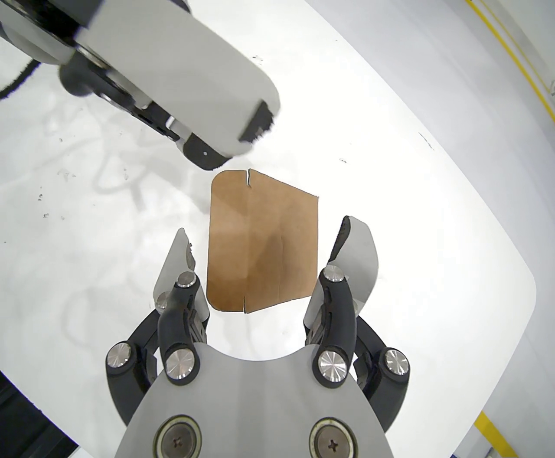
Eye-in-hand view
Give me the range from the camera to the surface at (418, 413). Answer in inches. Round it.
The camera is 10 inches from the surface at (418, 413).
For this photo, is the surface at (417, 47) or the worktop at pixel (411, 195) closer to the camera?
The closer one is the worktop at pixel (411, 195).
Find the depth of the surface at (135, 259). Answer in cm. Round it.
That's 22 centimeters.
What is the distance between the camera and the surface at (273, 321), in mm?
That's 240 millimeters.
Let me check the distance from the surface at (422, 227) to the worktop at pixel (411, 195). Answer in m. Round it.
That's roughly 0.05 meters.
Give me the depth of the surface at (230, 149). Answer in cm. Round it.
Around 5 centimeters.
